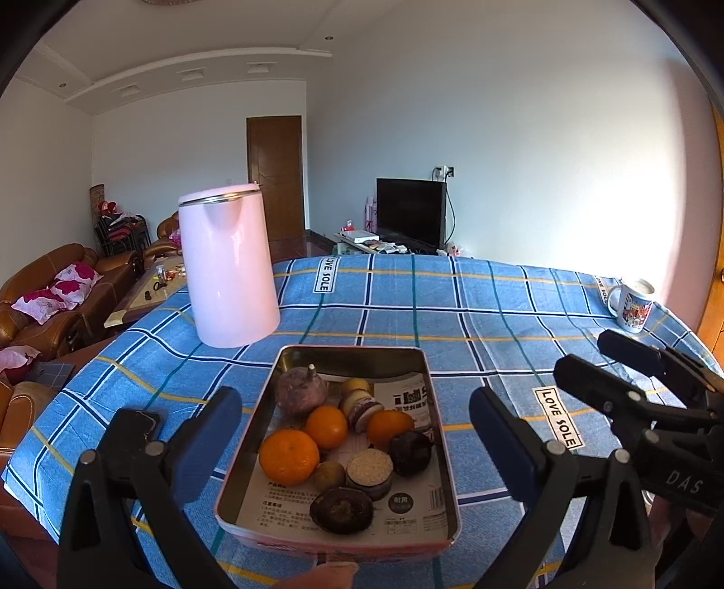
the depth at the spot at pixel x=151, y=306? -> 1229 mm.
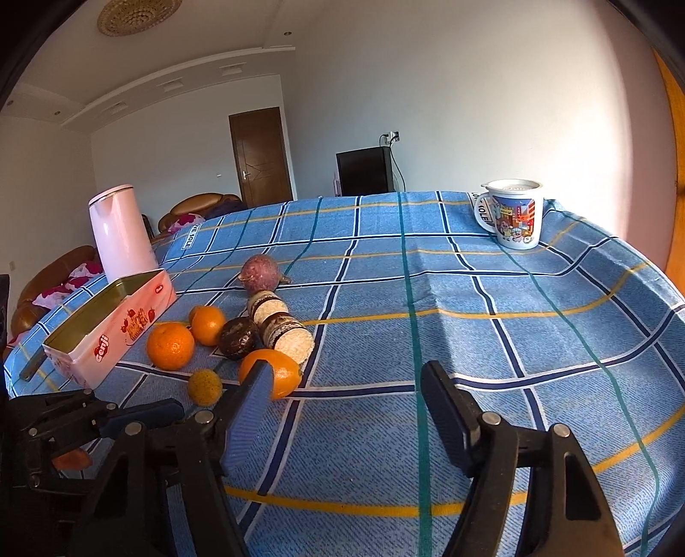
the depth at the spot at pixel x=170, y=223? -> 3108 mm.
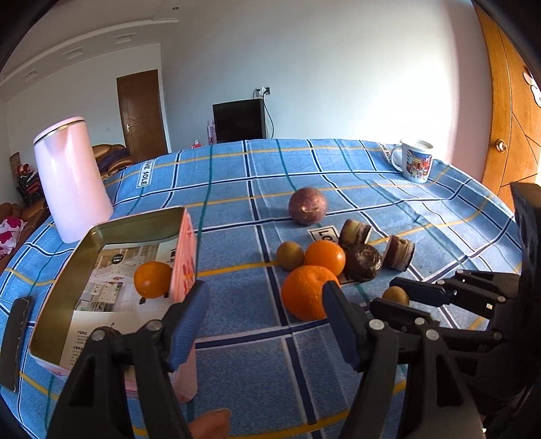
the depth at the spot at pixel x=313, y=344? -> 134 mm.
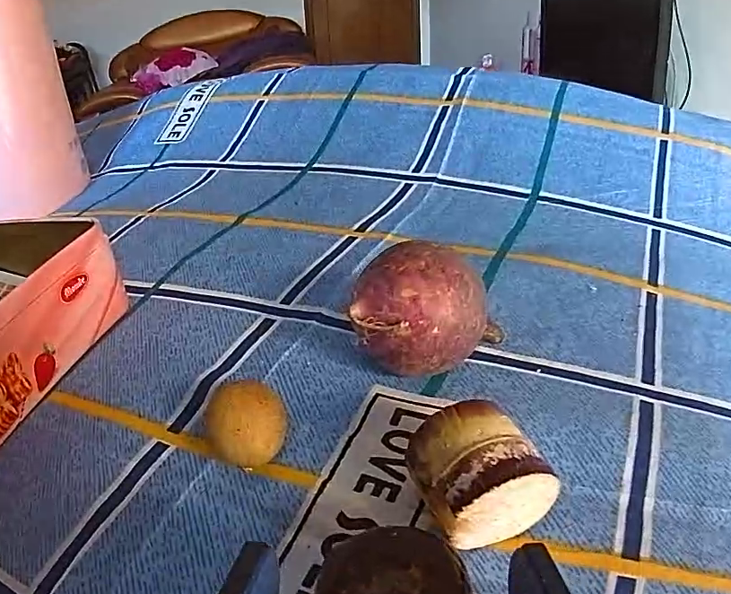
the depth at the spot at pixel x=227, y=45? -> 3367 mm.
